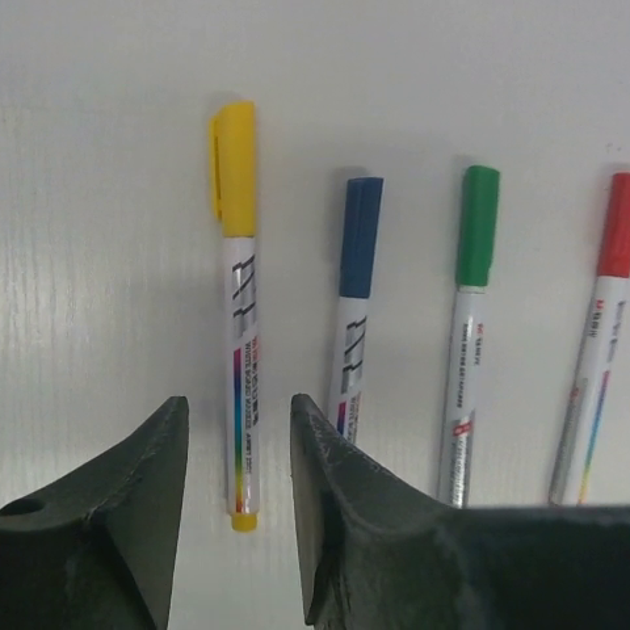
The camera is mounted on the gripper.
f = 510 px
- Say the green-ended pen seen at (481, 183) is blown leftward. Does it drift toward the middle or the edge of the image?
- the middle
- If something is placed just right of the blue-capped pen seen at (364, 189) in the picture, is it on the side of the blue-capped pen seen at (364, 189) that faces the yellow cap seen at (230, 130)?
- no
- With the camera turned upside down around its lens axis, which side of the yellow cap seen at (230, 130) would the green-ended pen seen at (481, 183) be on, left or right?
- left
